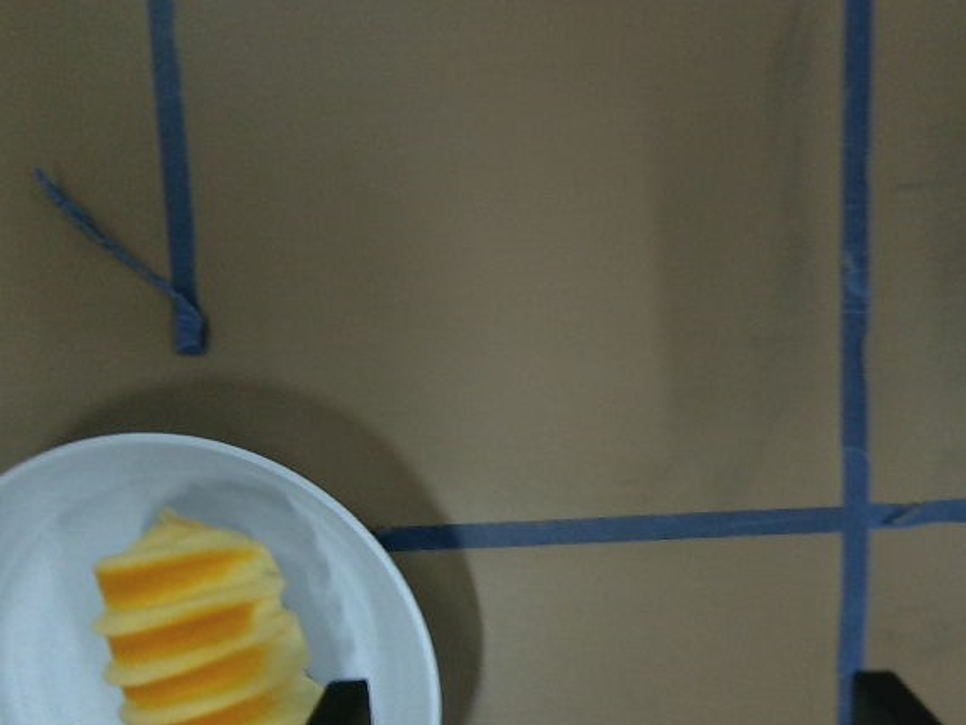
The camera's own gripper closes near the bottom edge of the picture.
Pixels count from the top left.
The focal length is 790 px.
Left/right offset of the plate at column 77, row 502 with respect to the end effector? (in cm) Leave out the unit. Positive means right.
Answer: -18.8
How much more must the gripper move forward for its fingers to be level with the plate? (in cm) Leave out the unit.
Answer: 13.6
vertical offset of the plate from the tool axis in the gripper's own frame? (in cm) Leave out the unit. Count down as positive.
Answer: -0.7
